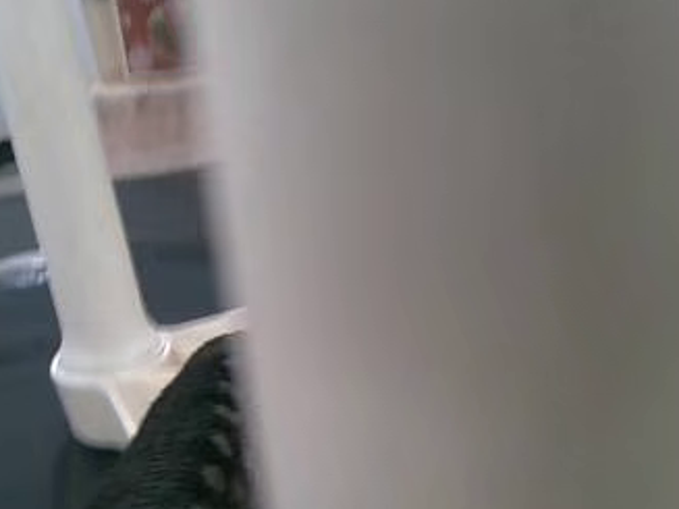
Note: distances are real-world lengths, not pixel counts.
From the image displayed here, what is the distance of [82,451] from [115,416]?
26mm

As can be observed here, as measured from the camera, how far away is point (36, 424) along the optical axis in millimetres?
427

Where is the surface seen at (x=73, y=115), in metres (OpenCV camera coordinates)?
(-0.111, -0.058, 0.367)

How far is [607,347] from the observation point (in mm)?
52

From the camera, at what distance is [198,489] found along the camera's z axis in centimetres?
6.6

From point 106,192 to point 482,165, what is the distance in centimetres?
35.6

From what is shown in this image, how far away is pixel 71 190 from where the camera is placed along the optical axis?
376 mm

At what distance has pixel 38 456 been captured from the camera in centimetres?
40.0

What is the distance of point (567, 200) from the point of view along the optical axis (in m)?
0.050

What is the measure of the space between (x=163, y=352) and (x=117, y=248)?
2.15 inches

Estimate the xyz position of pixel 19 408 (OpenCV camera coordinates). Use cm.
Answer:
(-16.6, 8.1, 44.3)

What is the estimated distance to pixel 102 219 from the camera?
1.265 ft

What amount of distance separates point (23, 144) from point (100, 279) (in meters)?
0.066

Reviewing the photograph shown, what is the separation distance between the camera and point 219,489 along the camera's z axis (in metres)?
0.067

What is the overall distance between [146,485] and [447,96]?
38mm

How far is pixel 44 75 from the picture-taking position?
35.8 centimetres

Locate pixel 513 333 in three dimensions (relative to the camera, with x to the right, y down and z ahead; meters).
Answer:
(0.011, 0.005, 0.053)

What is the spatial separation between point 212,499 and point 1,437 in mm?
392
